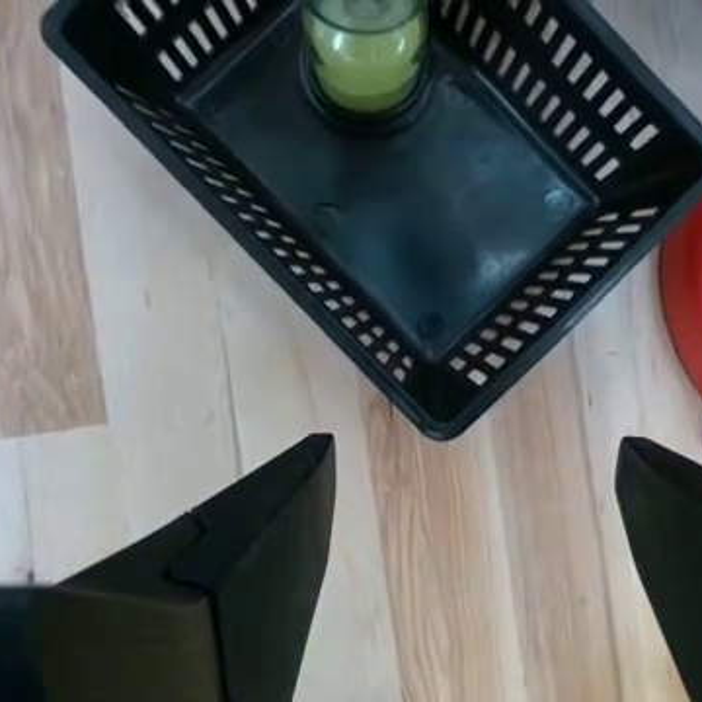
### Vertical offset of the black slatted plastic basket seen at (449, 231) w.r.t. gripper axis, tool frame.
18 mm up.

### What's the forward offset of the black slatted plastic basket from the fingertips along the tool axis?
A) 39 mm
B) 71 mm
C) 127 mm
C

